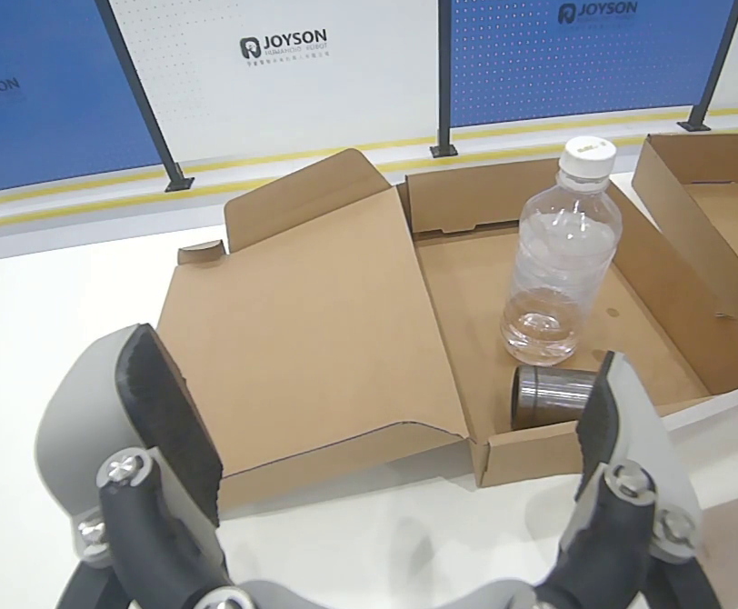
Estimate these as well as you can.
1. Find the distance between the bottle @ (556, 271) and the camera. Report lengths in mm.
The bottle @ (556, 271) sits about 294 millimetres away.
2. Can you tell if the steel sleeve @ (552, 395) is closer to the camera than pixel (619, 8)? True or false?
True
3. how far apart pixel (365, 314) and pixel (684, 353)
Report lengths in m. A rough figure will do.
The distance is about 0.28 metres.
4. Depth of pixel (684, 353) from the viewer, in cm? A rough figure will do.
I'd estimate 36 centimetres.
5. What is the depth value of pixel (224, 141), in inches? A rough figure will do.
Maybe 90 inches.
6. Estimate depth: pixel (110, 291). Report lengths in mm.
It's roughly 497 millimetres from the lens.
